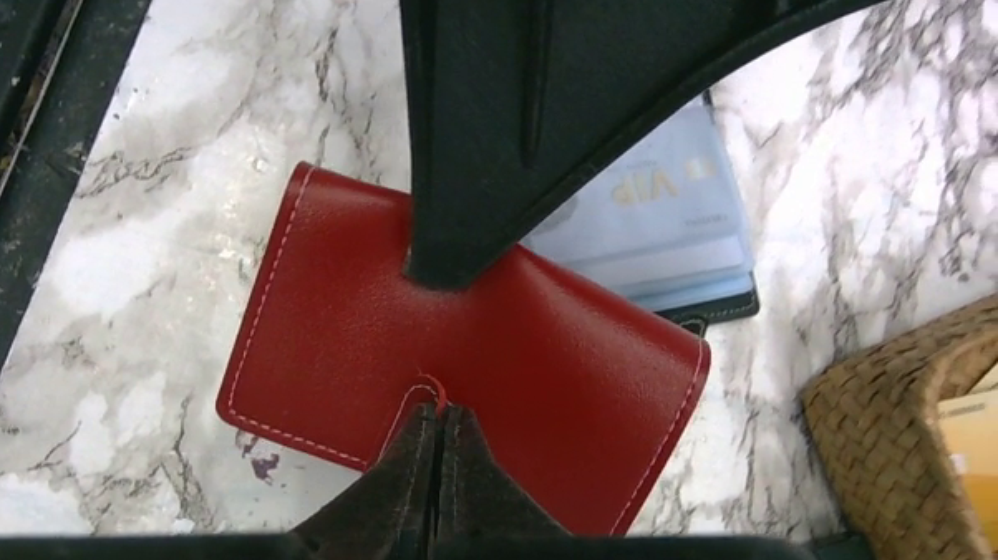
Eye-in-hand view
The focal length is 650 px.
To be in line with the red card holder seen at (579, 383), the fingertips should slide 3.0 centimetres to the right.
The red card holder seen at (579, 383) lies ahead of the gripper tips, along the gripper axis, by 0.5 centimetres.
